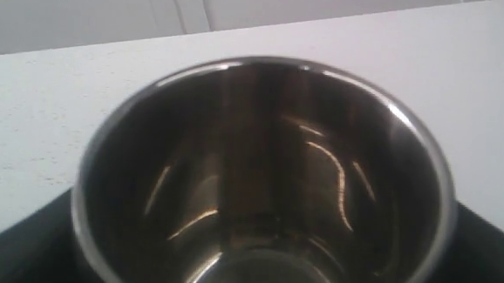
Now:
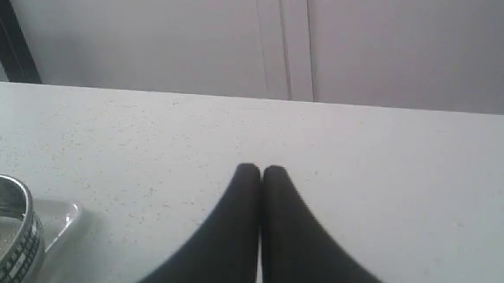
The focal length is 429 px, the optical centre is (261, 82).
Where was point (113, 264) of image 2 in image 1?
out of view
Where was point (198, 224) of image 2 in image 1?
[49, 179]
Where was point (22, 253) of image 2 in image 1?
out of view
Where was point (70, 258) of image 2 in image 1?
out of view
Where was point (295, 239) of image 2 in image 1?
on the gripper
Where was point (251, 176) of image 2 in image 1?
on the gripper
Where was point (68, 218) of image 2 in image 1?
out of view
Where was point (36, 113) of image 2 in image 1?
out of view
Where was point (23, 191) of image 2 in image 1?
out of view
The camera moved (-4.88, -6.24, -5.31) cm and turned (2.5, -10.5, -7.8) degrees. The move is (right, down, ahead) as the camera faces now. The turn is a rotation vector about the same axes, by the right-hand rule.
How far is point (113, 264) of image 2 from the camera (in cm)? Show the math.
Same point in image 1: out of view, so can't triangulate
Estimated depth ~ 37.7 cm
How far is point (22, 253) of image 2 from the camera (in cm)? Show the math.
Same point in image 1: out of view, so can't triangulate
Estimated depth ~ 33.0 cm
